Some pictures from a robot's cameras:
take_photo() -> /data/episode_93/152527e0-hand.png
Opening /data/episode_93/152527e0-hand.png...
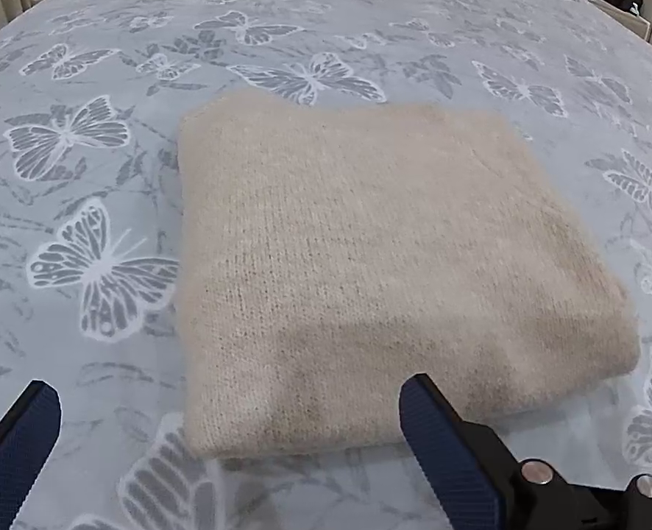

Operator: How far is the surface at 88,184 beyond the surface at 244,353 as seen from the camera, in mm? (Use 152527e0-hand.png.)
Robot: roughly 143 mm
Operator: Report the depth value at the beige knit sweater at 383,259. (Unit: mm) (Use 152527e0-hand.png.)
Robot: roughly 192 mm
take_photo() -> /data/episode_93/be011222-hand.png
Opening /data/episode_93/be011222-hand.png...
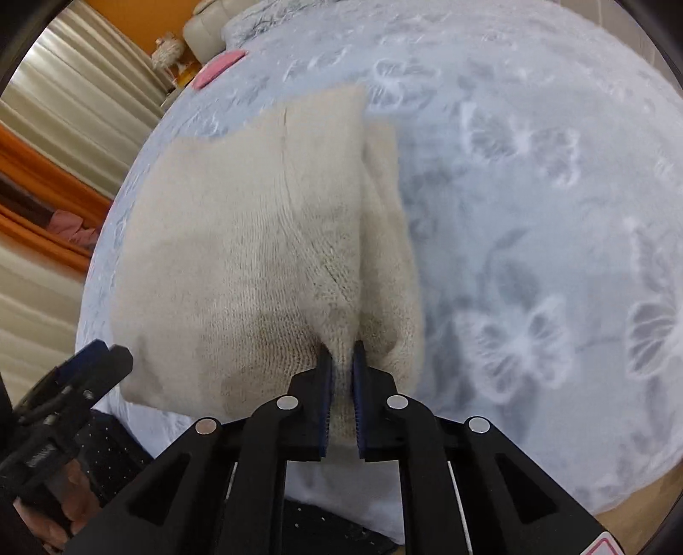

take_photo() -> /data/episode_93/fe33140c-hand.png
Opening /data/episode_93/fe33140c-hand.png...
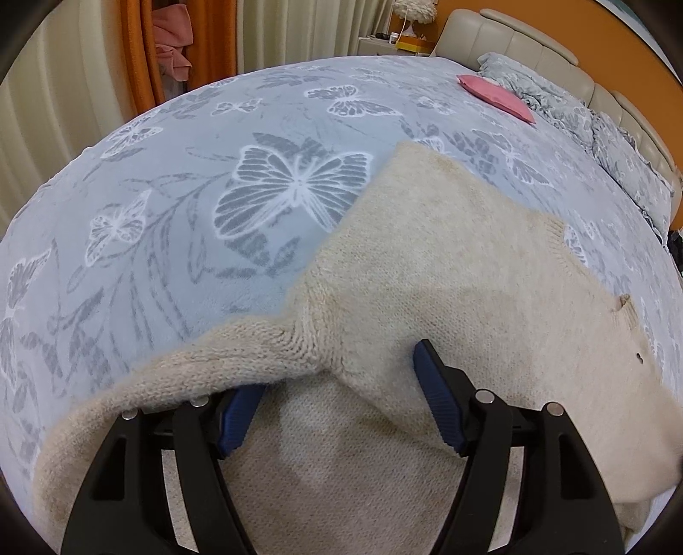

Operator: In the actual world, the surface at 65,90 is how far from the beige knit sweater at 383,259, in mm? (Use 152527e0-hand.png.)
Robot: roughly 421 mm
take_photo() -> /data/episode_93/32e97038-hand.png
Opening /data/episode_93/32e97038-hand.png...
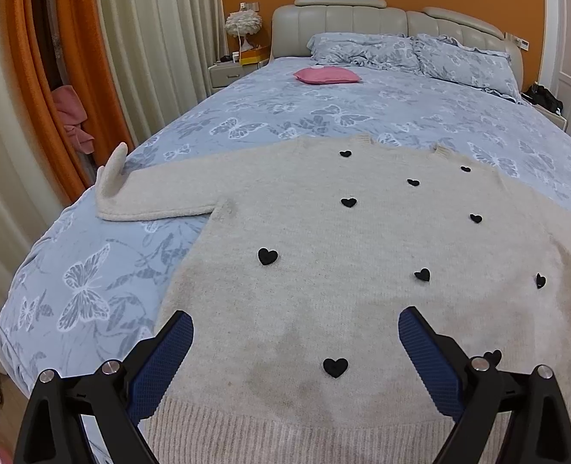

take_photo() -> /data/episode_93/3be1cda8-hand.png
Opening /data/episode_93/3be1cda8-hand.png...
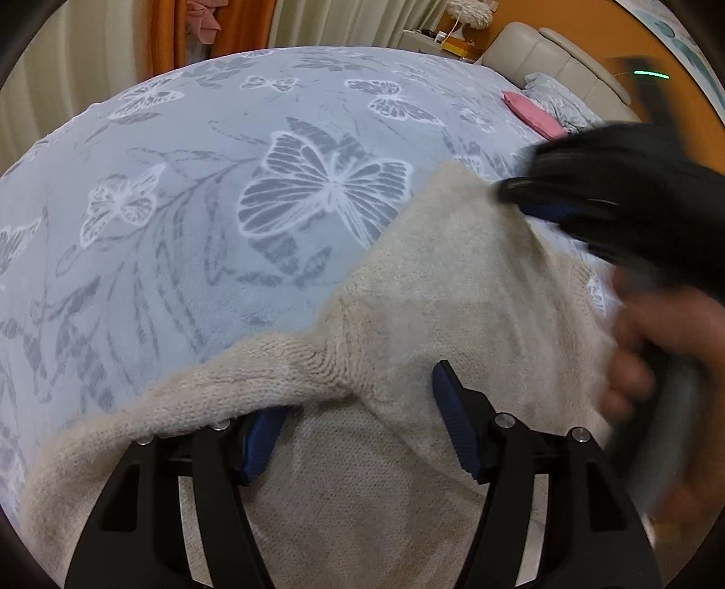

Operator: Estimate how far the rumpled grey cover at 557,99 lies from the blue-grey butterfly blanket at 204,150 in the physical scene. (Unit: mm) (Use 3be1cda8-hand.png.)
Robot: roughly 1321 mm
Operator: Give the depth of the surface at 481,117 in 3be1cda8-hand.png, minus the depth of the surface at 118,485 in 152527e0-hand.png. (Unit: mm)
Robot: 196 mm
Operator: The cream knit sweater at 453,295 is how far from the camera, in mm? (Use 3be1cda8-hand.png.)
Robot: roughly 134 mm
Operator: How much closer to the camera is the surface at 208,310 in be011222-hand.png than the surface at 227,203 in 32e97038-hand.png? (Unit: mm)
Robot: 211 mm
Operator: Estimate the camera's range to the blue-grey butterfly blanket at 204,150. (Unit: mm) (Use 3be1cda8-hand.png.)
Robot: roughly 159 mm
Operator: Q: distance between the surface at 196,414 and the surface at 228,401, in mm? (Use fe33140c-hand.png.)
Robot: roughly 12 mm
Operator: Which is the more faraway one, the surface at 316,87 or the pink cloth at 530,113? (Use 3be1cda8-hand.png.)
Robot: the pink cloth at 530,113
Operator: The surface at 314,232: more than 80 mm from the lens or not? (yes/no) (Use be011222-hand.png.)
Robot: yes
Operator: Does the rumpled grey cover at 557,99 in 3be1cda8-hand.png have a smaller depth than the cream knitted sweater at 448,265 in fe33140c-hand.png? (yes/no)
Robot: no
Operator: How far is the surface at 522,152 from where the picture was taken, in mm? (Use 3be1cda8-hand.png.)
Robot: roughly 356 mm
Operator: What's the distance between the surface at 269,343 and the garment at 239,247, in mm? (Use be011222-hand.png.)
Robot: roughly 55 mm
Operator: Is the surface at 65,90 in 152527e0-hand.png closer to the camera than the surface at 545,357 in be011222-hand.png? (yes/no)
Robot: no
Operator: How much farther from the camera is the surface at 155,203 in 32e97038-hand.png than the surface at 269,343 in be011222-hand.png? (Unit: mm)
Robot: 259 mm
